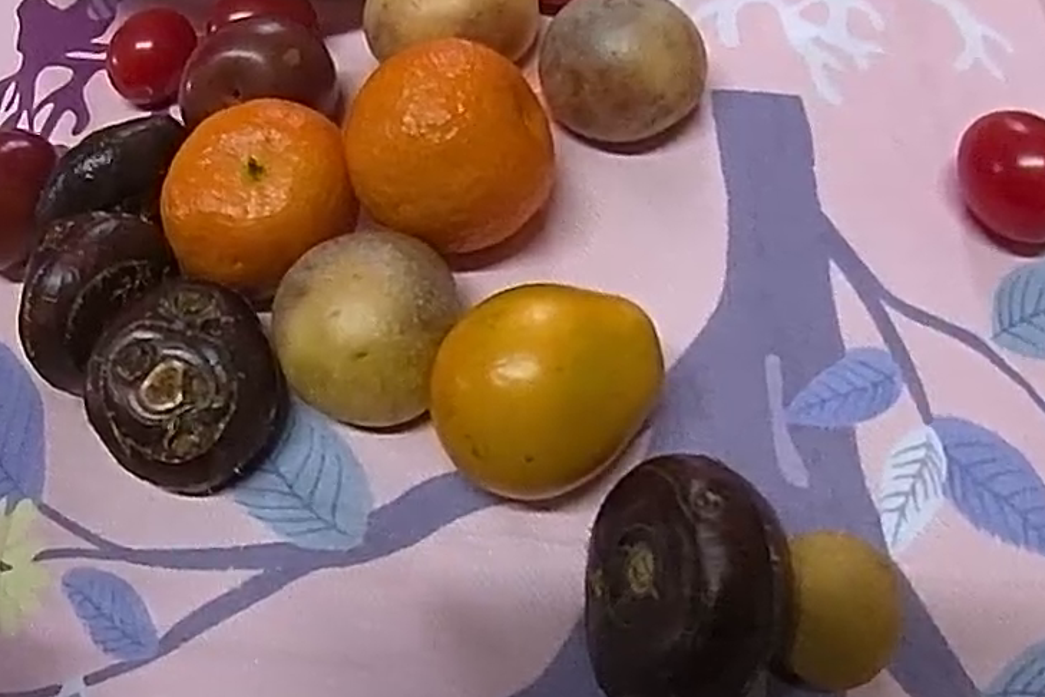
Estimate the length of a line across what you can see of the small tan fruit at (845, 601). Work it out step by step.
Actual size: about 2.7 cm
Edges: (841, 692), (849, 533)
Size in the image = sqrt((849 - 841)^2 + (692 - 533)^2) = 159 px
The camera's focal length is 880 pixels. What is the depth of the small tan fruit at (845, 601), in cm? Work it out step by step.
Depth = focal length * actual size / size in the image = 880 * 2.7 / 159 = 14.9 cm
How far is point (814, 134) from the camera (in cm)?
20.2
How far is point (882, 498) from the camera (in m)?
0.17
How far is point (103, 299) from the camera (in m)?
0.17
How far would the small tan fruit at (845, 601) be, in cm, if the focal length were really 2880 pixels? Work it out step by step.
Depth = focal length * actual size / size in the image = 2880 * 2.7 / 159 = 48.9 cm
